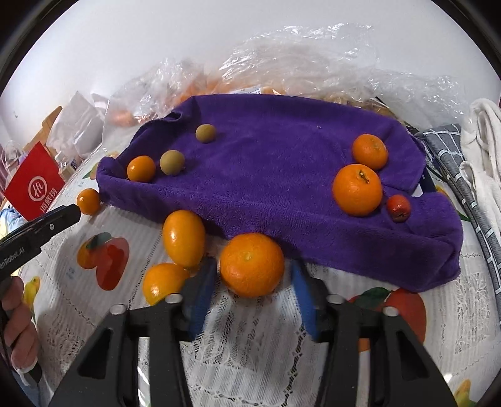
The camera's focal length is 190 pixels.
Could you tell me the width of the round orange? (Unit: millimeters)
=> 39
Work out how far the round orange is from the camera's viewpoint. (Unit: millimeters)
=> 102
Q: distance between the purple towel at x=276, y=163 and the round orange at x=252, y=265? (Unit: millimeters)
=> 119
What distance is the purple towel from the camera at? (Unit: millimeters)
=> 190
